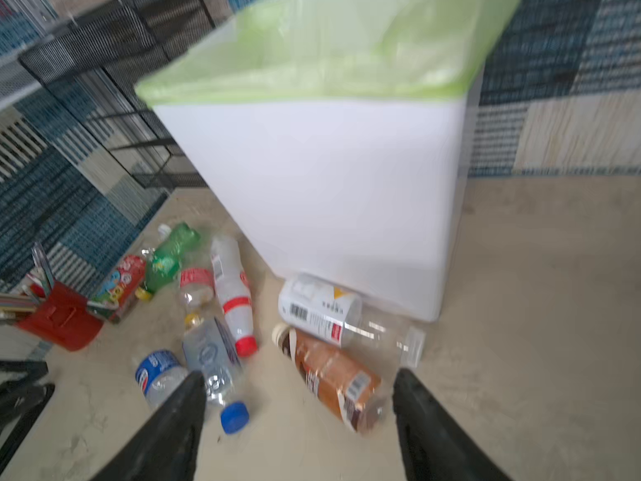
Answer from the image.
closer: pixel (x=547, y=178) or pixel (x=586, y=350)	pixel (x=586, y=350)
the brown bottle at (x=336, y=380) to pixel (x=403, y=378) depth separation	21 centimeters
